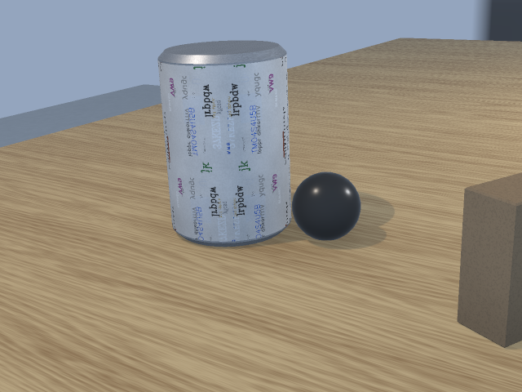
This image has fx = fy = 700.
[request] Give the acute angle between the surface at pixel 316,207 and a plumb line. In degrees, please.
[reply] 16
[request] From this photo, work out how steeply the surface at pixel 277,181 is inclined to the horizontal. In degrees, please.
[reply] 90
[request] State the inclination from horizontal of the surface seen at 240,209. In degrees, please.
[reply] 90
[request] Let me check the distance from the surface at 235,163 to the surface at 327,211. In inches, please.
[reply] 2.3
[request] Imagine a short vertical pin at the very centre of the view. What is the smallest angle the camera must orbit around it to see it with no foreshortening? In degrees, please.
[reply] 19
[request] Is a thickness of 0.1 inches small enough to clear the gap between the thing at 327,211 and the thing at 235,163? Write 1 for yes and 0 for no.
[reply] 1
